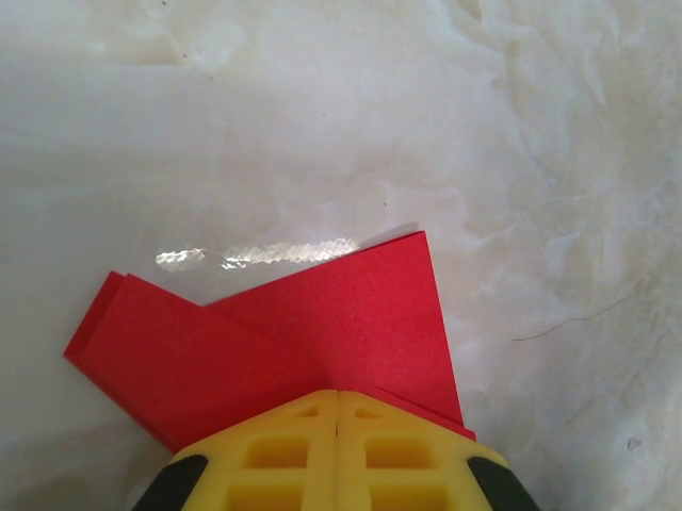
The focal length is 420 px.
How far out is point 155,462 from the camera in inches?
2.96

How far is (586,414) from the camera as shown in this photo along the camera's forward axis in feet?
0.51

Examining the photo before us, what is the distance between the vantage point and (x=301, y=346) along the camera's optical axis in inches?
3.53

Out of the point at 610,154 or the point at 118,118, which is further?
the point at 610,154

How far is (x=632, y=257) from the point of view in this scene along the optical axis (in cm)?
17.1

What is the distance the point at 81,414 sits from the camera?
2.69 inches

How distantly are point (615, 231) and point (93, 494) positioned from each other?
183 millimetres

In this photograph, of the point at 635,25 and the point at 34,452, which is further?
the point at 635,25

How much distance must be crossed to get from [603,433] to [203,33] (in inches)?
7.60

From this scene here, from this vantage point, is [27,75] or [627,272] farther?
[627,272]

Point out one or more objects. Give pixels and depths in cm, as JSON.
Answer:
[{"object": "red paper", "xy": [320, 330], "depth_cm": 9.2}]

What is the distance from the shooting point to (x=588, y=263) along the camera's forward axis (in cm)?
15.2

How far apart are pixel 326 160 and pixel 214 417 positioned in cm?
5.7

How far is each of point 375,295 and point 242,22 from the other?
0.06 meters

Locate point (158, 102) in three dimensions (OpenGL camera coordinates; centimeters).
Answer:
(-3.0, 2.7, -7.2)

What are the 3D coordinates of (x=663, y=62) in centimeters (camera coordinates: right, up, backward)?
(14.0, 8.4, -17.7)

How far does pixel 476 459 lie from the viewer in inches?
2.50

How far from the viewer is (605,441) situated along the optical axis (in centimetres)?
16.5
